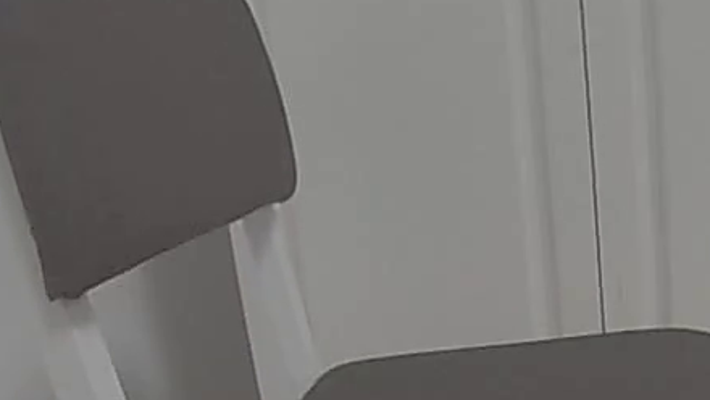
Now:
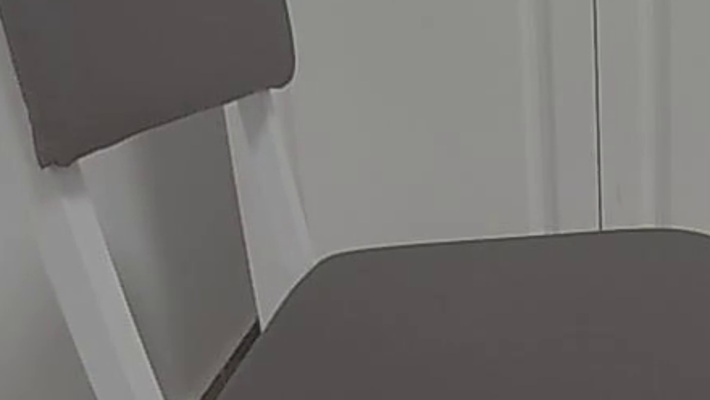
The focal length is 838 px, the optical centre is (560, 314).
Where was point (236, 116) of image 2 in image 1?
[240, 232]
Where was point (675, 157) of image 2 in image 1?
[674, 255]
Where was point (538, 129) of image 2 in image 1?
[537, 233]
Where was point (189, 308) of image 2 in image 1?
out of view
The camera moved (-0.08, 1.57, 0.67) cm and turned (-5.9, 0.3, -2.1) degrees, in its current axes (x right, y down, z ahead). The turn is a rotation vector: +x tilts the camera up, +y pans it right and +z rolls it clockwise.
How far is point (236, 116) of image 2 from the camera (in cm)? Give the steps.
In image 1: (240, 232)
Lens distortion: too large to triangulate
Estimated depth ≈ 70.5 cm
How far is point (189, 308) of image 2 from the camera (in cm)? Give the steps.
In image 1: out of view, so can't triangulate
Estimated depth ≈ 117.6 cm
